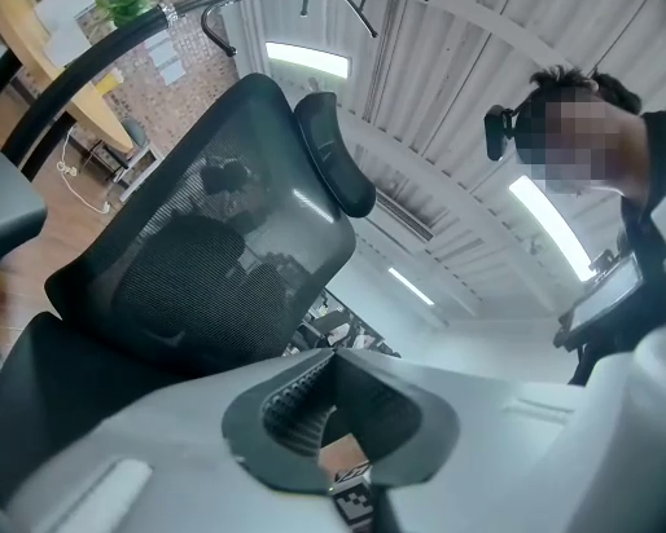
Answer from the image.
The depth at point column 215, row 159 is 0.24 meters.
When point column 371, row 303 and point column 222, row 206 are compared by distance to the camera, the closer is point column 222, row 206.
The distance from the camera to point column 386, row 102 comes out to 1.67 meters.
The estimated depth of point column 403, row 268 from the camera is 3.78 meters.
The distance from the camera to point column 305, row 261 comes out to 0.45 meters.
